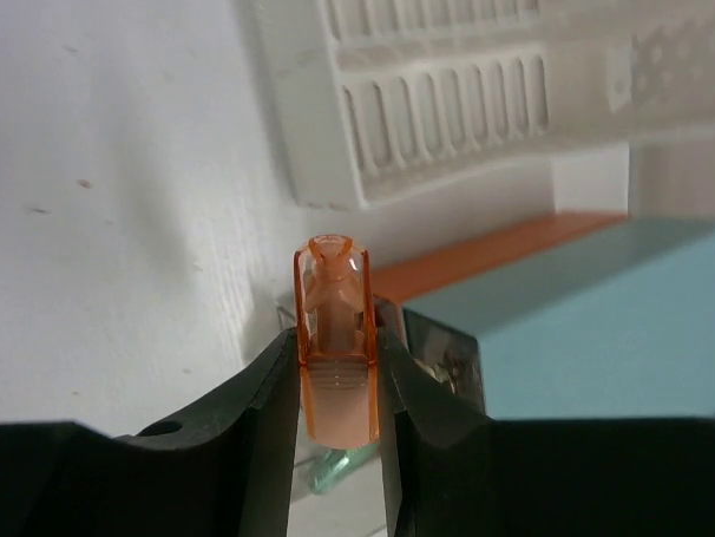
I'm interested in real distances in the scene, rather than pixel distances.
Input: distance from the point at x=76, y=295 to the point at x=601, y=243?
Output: About 33.7 centimetres.
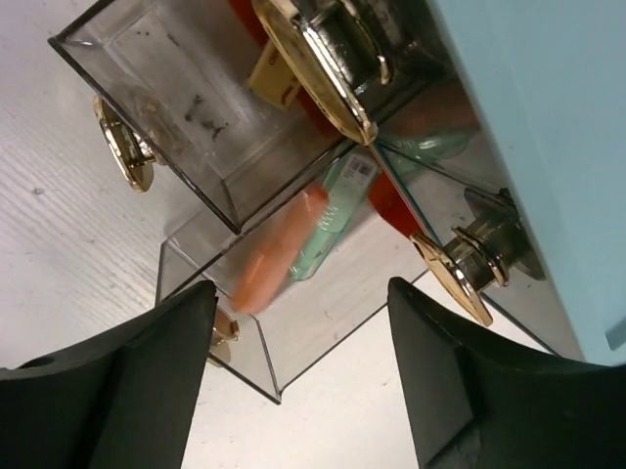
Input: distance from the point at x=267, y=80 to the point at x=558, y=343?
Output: About 15.0 centimetres.
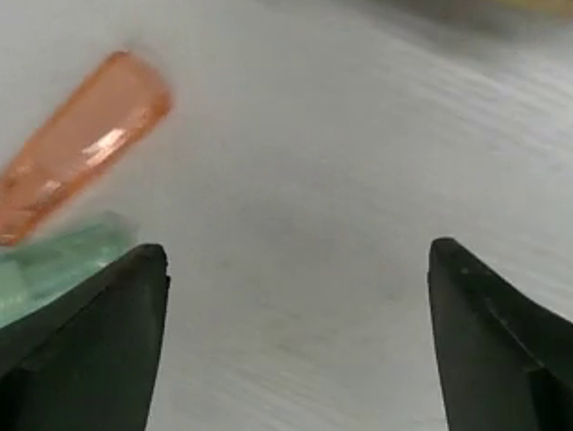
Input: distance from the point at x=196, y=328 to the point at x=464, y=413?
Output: About 15.9 centimetres.
